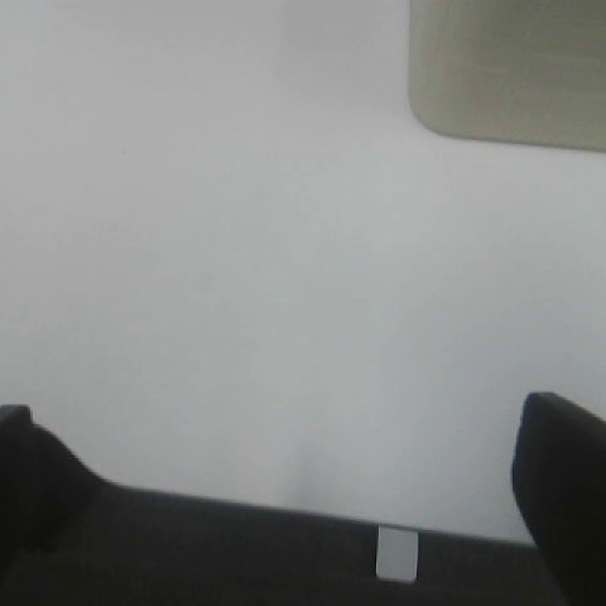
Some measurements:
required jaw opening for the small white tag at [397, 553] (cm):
1.9
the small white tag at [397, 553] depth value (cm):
29.8
